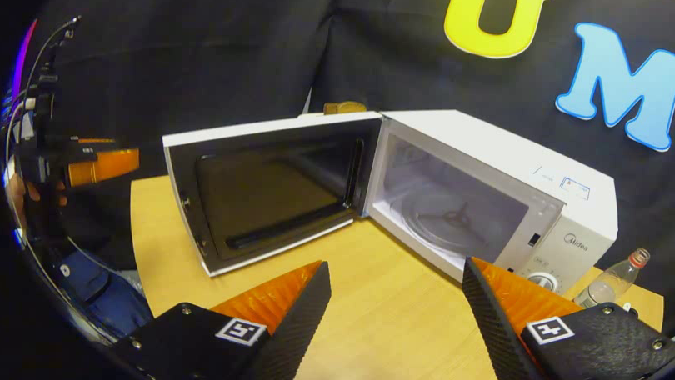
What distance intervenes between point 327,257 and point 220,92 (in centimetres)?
105.5

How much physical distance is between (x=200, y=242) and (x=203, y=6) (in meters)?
1.164

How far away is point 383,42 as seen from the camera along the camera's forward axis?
0.804 metres

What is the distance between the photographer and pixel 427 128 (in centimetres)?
39.6

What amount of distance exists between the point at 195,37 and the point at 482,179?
1274mm

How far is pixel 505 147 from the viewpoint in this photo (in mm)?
366

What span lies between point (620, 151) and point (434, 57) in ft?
2.124

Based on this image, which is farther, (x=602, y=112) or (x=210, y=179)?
(x=602, y=112)

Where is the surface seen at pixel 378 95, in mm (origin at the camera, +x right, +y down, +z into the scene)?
(137, -377, 880)

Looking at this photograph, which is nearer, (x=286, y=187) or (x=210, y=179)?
(x=210, y=179)

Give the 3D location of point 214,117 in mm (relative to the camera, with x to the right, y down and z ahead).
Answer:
(-617, -364, 1169)

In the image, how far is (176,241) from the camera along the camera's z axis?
0.421 metres

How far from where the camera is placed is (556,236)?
0.717 ft

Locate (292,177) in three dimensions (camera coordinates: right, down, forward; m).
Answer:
(-0.065, -0.020, 0.387)

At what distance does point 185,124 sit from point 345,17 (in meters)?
0.884

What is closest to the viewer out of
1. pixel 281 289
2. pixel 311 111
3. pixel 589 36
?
pixel 281 289

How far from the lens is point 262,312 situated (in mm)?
103

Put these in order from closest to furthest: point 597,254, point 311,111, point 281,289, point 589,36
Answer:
point 281,289, point 597,254, point 589,36, point 311,111

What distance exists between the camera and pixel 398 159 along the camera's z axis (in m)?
0.536

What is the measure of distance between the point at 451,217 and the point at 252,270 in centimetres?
37.4

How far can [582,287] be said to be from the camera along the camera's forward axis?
37.6cm

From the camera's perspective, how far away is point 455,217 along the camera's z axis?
18.75 inches

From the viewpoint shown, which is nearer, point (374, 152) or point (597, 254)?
point (597, 254)
